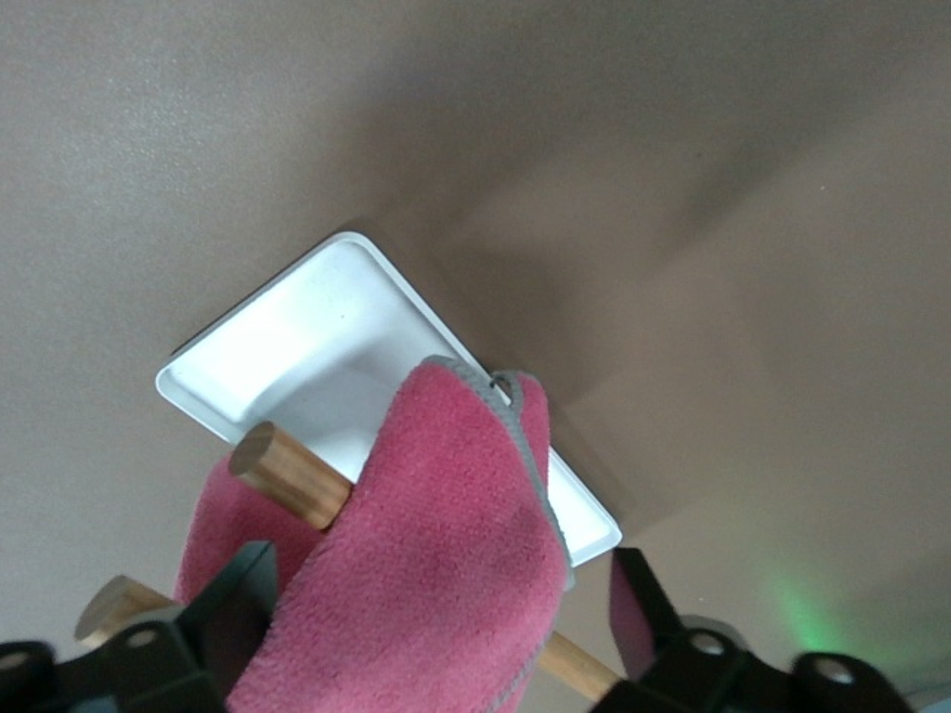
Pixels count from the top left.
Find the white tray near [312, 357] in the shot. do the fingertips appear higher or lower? lower
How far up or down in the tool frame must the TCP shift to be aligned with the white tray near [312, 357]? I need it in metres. up by 0.058 metres
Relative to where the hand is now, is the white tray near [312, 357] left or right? left
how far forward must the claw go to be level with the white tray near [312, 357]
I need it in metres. 0.076 metres
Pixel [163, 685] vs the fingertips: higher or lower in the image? lower
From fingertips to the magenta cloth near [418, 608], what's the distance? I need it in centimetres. 1.5 centimetres
